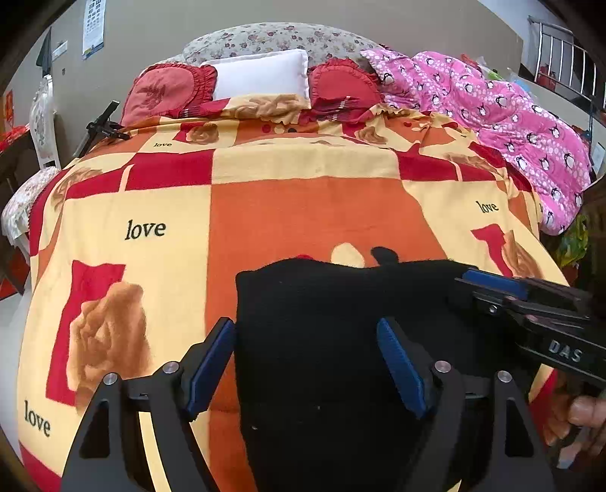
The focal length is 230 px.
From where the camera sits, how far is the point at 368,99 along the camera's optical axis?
2.024ft

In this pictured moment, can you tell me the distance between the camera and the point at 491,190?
12.06 inches

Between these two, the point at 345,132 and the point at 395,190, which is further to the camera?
the point at 345,132

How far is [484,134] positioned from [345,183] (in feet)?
2.579

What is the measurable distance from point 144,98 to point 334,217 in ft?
2.715

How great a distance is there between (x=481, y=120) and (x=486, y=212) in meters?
0.711

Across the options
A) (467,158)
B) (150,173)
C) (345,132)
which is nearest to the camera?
(150,173)

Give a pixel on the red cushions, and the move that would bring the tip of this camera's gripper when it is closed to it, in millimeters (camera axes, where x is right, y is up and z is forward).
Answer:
(166,91), offset (-454, 596, 397)

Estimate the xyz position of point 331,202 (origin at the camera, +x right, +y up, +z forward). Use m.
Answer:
(0.028, 0.061, 0.241)

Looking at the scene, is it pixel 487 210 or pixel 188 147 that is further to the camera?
pixel 188 147

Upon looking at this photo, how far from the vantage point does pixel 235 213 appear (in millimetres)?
224

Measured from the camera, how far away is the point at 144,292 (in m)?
0.172

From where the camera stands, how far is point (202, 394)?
69 millimetres

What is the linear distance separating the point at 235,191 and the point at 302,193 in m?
0.072

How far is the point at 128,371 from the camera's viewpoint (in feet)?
0.410

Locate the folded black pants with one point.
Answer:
(334, 340)

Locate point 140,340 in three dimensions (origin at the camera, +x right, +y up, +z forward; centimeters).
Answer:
(-12.7, -6.1, 14.4)

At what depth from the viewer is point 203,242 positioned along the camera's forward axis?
0.673 ft

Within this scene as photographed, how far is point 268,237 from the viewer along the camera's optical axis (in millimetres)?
210
